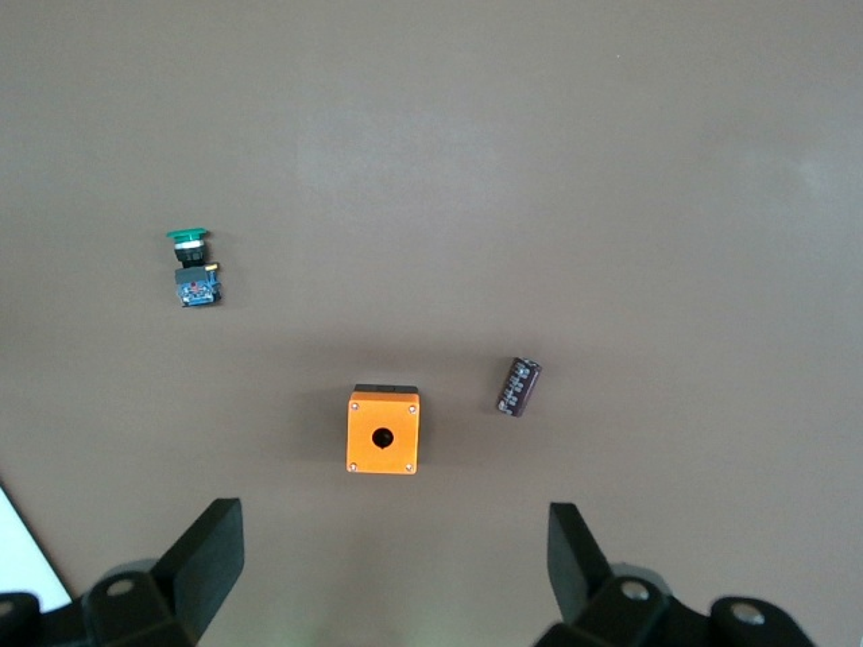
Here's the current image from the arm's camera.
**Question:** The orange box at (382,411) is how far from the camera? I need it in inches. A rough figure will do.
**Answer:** I'd estimate 21in.

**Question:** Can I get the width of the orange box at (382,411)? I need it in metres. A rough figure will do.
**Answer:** I'd estimate 0.07m.

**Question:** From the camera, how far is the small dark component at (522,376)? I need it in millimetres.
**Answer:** Maybe 577mm.

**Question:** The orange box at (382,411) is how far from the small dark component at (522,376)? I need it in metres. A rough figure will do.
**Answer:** That's roughly 0.16m.

